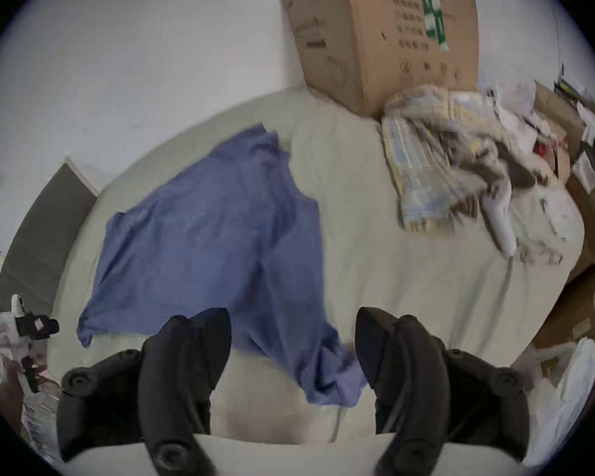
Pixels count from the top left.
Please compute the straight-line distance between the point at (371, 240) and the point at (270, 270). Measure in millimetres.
about 142mm
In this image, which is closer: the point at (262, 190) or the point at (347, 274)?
the point at (347, 274)
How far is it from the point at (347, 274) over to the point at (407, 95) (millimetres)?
about 426mm
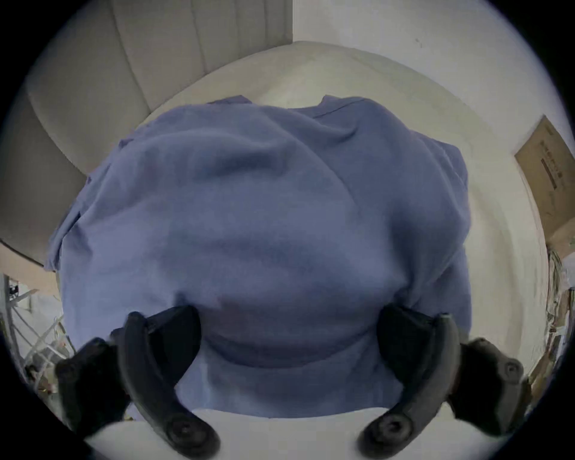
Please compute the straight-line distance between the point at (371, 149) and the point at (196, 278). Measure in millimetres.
about 133mm
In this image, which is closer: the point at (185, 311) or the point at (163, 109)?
the point at (185, 311)
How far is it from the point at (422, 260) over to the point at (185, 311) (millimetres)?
about 133mm
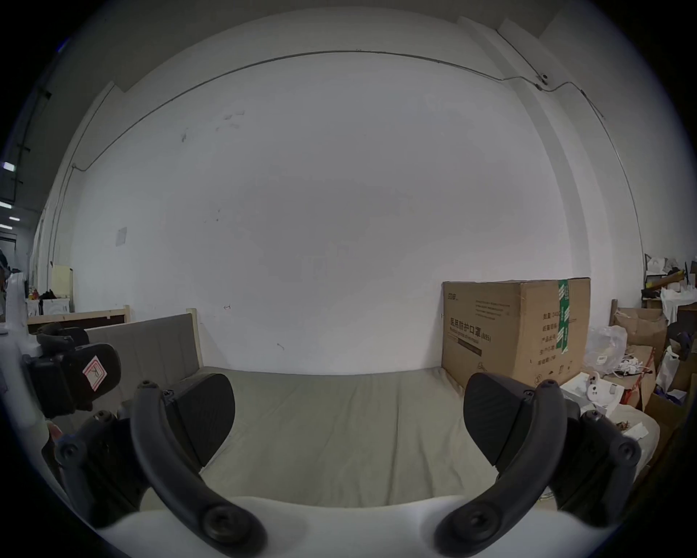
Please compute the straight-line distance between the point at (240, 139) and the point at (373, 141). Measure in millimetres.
about 931mm
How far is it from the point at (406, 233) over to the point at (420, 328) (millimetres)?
about 526mm
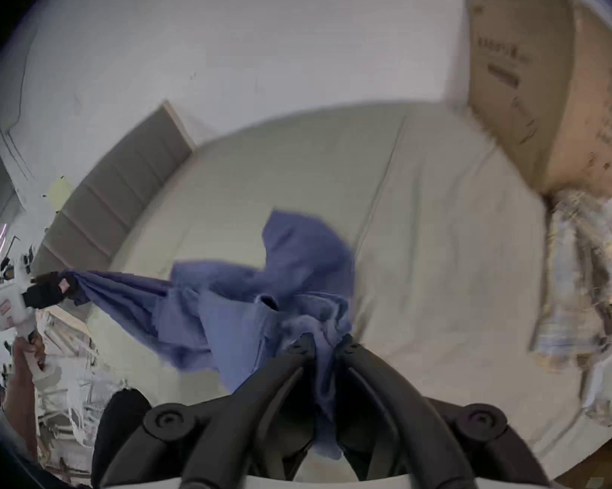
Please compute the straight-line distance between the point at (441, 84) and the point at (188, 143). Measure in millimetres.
about 1380mm
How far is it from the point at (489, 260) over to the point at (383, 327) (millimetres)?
about 218mm
